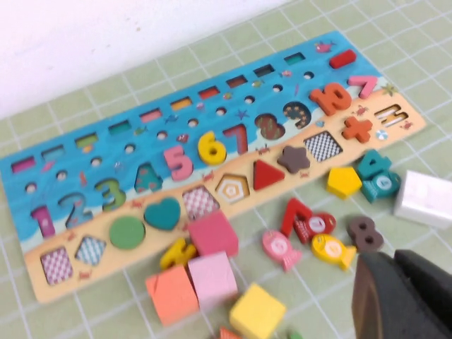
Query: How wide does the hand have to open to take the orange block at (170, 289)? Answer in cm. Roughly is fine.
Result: 3
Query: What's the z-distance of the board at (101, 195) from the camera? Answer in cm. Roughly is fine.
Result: 44
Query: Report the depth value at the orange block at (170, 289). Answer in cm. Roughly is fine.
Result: 37
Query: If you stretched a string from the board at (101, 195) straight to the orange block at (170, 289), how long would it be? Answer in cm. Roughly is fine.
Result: 14
